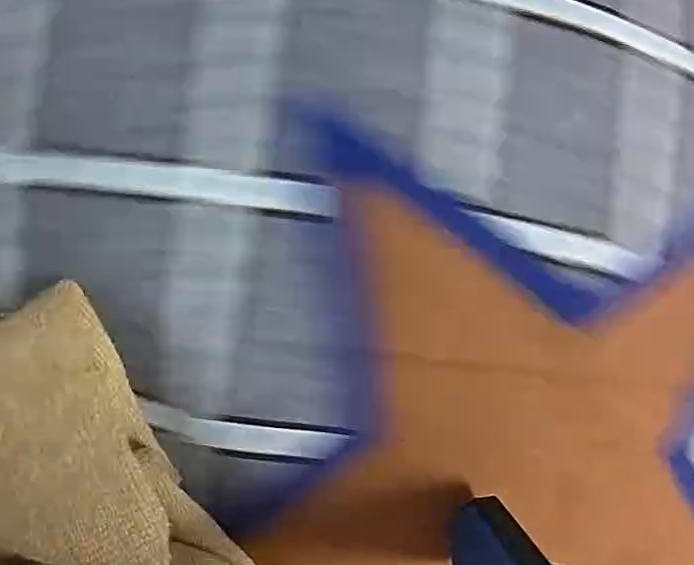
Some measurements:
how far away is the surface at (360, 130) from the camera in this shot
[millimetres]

about 100 mm

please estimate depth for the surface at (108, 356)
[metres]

about 0.093 m

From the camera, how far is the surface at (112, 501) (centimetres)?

about 8.8 cm

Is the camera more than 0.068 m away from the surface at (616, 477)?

yes

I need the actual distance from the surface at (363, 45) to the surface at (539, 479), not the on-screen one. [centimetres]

about 8.7 cm

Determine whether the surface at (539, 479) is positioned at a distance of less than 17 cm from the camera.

yes

